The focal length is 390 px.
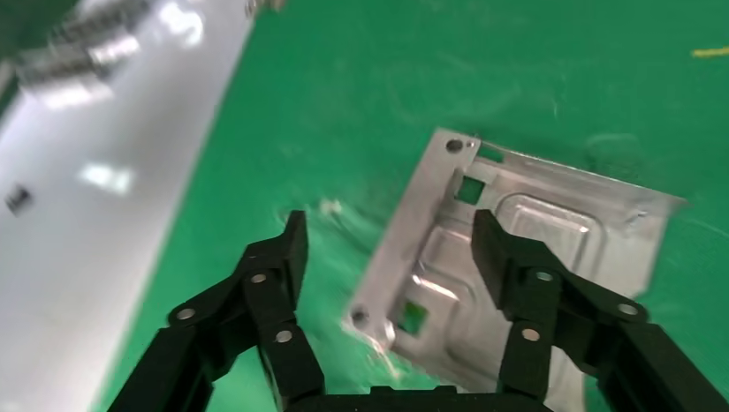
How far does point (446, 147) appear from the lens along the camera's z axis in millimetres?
199

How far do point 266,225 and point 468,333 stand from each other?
127mm

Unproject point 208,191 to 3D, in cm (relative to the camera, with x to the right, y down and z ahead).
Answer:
(-10.1, -0.9, 24.9)

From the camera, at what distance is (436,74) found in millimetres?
245

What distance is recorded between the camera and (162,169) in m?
0.436

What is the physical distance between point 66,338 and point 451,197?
0.405 metres

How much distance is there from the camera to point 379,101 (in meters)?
0.249

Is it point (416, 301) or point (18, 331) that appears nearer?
point (416, 301)

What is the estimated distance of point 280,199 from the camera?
23.3cm

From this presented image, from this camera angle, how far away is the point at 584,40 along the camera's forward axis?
0.225 meters

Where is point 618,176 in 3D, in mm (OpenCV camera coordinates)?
(123, -14, 185)

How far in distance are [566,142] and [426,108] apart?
8.1 cm

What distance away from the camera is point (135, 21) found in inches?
22.36

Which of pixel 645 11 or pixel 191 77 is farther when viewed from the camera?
pixel 191 77

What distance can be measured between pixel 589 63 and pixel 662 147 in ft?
0.205

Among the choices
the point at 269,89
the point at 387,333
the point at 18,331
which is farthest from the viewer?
the point at 18,331

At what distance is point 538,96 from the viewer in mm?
216

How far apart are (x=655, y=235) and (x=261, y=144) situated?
223mm

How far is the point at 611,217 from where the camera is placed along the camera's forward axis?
0.178 m

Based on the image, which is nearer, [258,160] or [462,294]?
[462,294]

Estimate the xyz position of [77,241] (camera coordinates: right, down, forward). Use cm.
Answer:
(-31.7, 3.9, 41.9)

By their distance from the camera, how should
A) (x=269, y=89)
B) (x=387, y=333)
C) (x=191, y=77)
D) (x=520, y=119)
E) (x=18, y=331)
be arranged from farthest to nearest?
(x=191, y=77), (x=18, y=331), (x=269, y=89), (x=520, y=119), (x=387, y=333)
